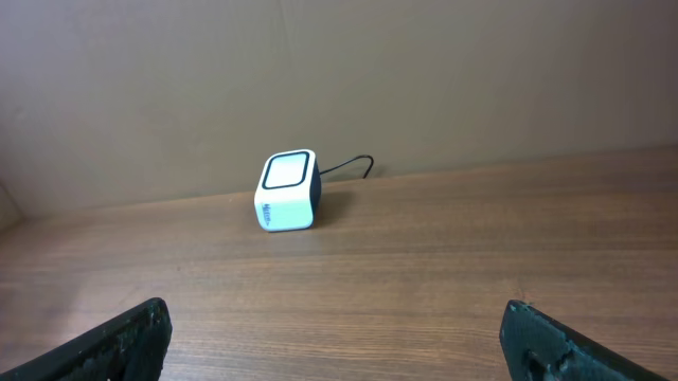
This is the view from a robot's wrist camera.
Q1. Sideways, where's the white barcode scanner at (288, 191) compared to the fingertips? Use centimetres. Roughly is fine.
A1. 7 to the left

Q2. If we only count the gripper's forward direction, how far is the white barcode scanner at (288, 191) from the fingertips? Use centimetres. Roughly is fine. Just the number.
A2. 40

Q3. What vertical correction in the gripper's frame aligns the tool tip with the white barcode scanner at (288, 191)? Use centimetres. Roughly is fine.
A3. 15 down

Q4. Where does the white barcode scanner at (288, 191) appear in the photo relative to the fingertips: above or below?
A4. above

